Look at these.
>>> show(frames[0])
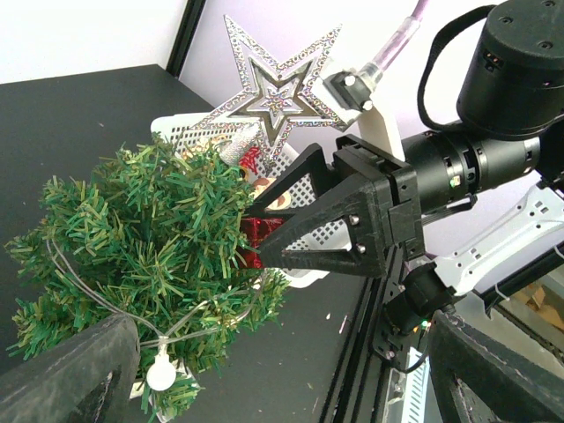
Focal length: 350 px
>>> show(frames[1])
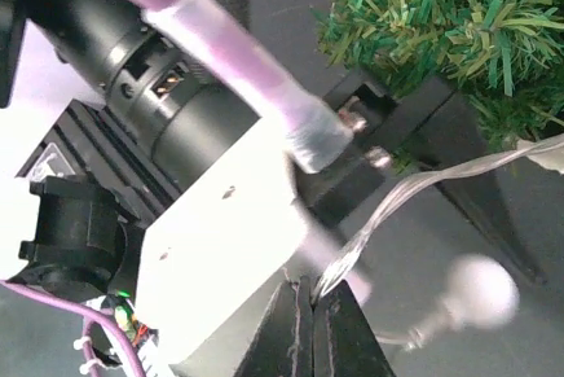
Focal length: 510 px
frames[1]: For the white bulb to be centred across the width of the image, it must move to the left.
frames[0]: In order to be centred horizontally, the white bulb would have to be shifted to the right.
